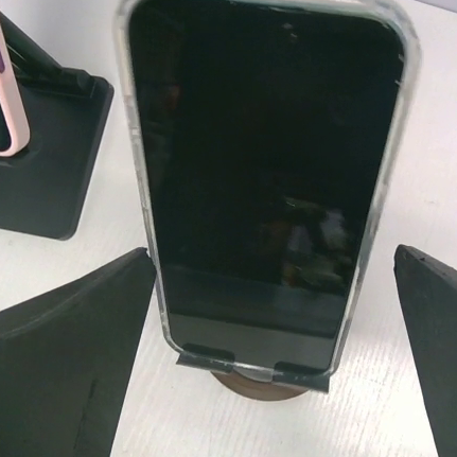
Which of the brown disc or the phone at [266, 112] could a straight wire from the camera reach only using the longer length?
the brown disc
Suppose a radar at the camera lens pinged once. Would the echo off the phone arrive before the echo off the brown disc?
yes
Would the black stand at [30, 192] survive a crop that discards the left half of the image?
no
